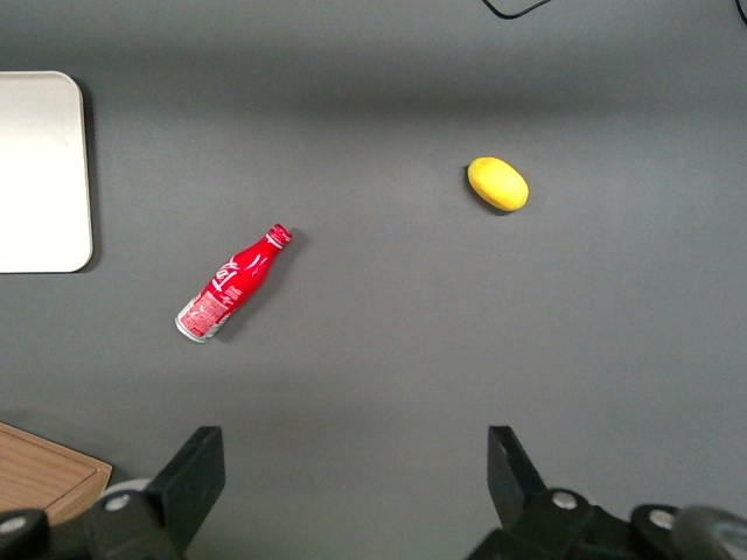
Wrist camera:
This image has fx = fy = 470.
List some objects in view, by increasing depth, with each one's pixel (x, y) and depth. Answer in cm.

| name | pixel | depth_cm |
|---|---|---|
| yellow lemon | [493, 179] | 53.8 |
| red bottle | [245, 272] | 54.5 |

